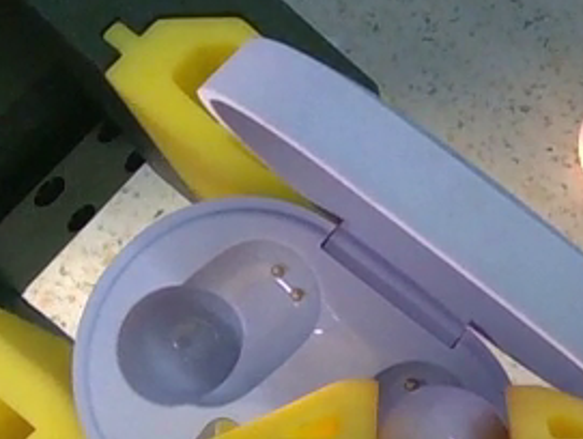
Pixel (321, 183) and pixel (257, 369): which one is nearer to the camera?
Pixel (321, 183).
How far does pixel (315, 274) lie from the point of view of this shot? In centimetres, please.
10.8 cm.
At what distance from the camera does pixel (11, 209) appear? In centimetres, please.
15.4 cm.
